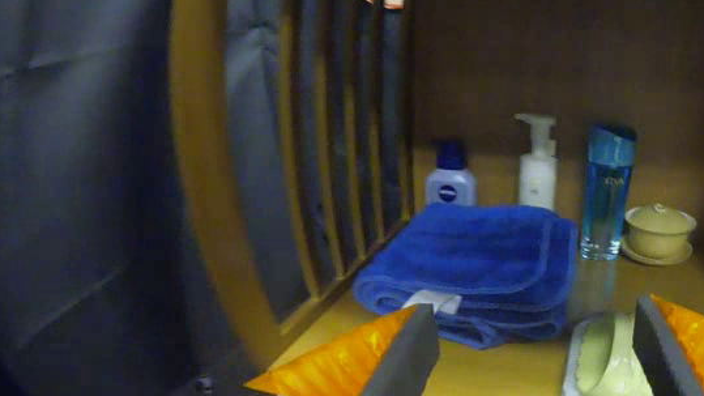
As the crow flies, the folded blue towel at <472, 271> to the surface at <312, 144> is 19.9 cm.
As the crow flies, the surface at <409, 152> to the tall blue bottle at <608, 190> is 27.3 cm.
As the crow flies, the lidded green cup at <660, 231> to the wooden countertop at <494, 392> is 28.0 cm.
